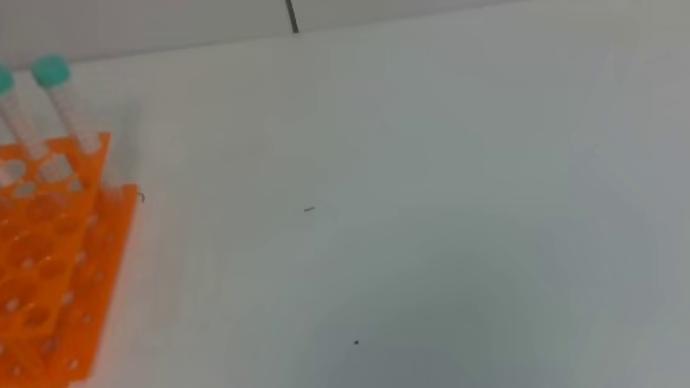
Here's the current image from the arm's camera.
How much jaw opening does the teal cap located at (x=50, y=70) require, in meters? roughly 0.021 m
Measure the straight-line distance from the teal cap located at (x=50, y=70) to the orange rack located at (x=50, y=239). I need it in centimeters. Close to 10.1 cm.
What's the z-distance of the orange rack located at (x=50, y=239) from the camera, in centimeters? Roughly 47.7 cm from the viewpoint.
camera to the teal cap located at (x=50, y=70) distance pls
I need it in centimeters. I'd say 48.1 cm.
